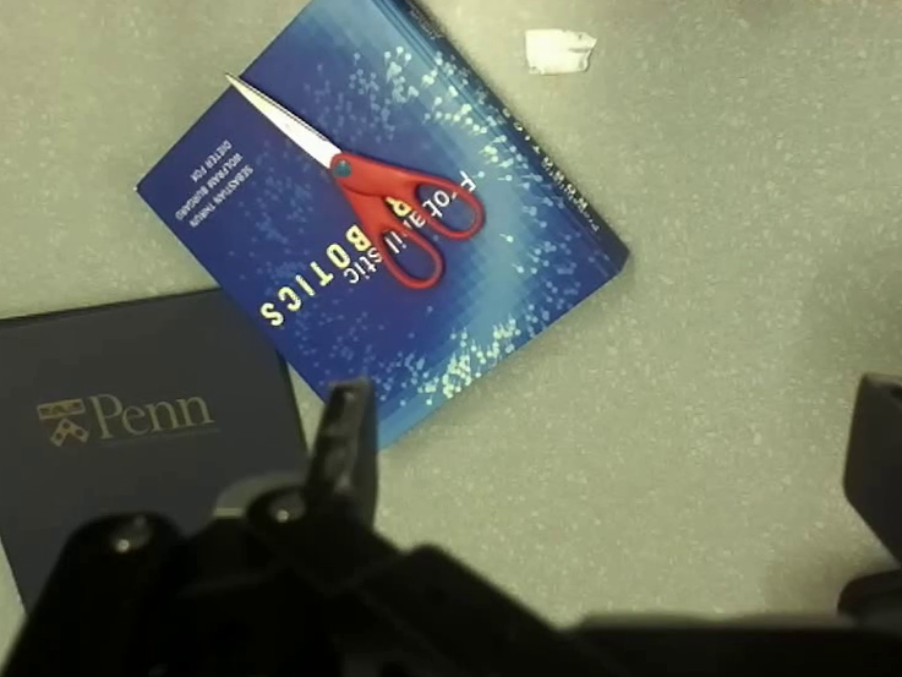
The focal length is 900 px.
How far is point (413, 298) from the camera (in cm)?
56.1
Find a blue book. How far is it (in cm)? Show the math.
Pixel: (402, 307)
Opposite edges: (249, 66), (502, 356)
Span in the image = sqrt((502 - 249)**2 + (356 - 66)**2) = 385 px
Actual span ~ 23.6 cm
Distance from the camera = focal length * actual span / span in the image = 900 * 23.6 / 385 = 55.2 cm
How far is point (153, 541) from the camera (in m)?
0.107
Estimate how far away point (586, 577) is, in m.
0.632
